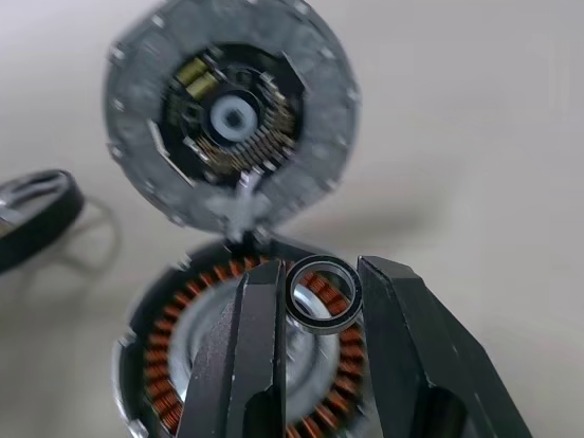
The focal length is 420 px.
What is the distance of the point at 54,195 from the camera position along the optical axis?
0.626ft

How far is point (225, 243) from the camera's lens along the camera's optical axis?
6.72 inches

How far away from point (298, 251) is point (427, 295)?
8.9 centimetres

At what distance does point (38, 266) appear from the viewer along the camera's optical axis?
0.212 metres

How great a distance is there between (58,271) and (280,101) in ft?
0.484

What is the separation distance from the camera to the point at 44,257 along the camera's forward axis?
8.48 inches

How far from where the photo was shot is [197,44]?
14.0 cm

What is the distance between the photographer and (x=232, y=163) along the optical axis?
0.530ft

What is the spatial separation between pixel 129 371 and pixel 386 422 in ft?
0.326

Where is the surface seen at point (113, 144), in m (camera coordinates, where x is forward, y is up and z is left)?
(0.150, 0.027, 0.065)

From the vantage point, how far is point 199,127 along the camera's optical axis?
0.508ft

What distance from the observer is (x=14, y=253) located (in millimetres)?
171

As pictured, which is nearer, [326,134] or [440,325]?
[440,325]

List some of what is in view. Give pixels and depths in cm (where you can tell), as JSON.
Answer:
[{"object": "spoked rotor", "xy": [6, 224], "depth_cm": 17.3}, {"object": "thin metal ring", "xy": [325, 293]}]

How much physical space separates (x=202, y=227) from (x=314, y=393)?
0.077m

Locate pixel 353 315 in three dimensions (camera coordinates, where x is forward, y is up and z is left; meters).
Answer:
(0.099, -0.023, -0.014)

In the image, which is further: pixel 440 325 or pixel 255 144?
pixel 255 144
